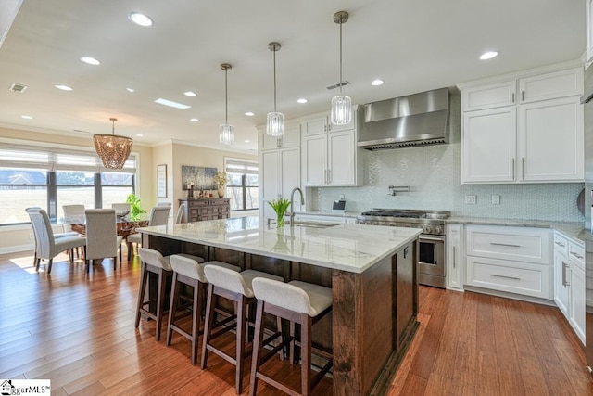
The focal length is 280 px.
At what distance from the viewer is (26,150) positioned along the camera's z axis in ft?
18.6

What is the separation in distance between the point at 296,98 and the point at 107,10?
2.42 metres

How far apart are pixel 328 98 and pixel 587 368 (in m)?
3.71

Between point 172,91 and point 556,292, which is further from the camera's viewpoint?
point 172,91

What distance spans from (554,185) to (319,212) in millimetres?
3051

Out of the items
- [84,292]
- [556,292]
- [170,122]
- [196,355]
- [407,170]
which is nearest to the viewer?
[196,355]

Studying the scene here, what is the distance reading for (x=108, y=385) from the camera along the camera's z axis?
1.82 meters

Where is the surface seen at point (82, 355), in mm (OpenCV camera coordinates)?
(-1634, 1205, 2143)

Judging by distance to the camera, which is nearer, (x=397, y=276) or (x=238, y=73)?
(x=397, y=276)

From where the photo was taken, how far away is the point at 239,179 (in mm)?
9281

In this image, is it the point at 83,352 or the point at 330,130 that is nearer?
the point at 83,352

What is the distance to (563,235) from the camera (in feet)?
8.29

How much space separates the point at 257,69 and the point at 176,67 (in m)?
0.87

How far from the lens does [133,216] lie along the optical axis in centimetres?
539

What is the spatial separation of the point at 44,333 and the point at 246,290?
6.97 ft

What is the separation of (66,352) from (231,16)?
2917mm

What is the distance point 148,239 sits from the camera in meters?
2.81

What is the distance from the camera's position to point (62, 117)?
4.95m

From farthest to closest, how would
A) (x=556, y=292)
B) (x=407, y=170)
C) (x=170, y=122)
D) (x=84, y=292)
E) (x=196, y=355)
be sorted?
(x=170, y=122) → (x=407, y=170) → (x=84, y=292) → (x=556, y=292) → (x=196, y=355)

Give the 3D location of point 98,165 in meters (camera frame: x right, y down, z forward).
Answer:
(-4.72, -0.77, 6.68)

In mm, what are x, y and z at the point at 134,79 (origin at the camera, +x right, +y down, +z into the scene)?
(-1929, -1415, 3340)

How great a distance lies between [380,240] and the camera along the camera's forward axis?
6.68 feet

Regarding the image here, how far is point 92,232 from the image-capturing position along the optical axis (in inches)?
169
